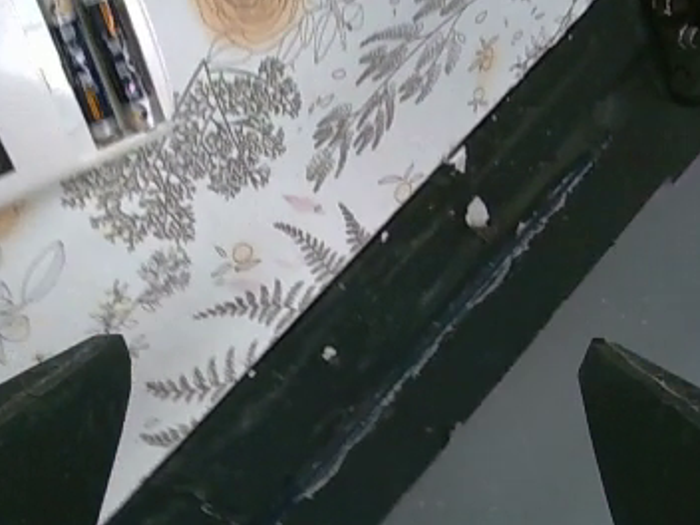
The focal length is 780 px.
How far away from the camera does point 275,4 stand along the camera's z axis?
25.4cm

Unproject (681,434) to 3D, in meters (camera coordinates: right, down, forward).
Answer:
(0.044, 0.023, 0.102)

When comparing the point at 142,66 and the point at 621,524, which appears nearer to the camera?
the point at 621,524

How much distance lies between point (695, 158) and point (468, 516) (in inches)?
9.22

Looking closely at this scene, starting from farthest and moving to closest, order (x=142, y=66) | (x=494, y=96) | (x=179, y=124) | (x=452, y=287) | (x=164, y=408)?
(x=452, y=287) > (x=494, y=96) > (x=164, y=408) > (x=179, y=124) > (x=142, y=66)

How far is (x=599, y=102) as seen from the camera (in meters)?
0.369

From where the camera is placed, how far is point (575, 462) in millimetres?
462

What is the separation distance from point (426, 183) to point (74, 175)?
0.145 meters

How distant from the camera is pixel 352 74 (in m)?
0.280

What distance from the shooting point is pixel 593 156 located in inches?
14.93

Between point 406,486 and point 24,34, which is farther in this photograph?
point 406,486

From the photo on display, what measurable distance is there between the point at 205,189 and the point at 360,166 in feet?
0.210

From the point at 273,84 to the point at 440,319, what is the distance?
140 mm

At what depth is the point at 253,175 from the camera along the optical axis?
0.269 metres

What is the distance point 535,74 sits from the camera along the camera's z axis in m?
0.338

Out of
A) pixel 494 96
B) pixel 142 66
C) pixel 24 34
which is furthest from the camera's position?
pixel 494 96

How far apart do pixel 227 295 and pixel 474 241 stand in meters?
0.123

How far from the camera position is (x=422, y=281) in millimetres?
337

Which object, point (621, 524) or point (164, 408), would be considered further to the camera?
point (164, 408)

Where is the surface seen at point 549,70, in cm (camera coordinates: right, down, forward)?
(8.8, -8.5, 34.2)

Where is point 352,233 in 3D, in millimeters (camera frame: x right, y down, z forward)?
(1, -11, 303)

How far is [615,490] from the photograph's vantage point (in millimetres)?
129
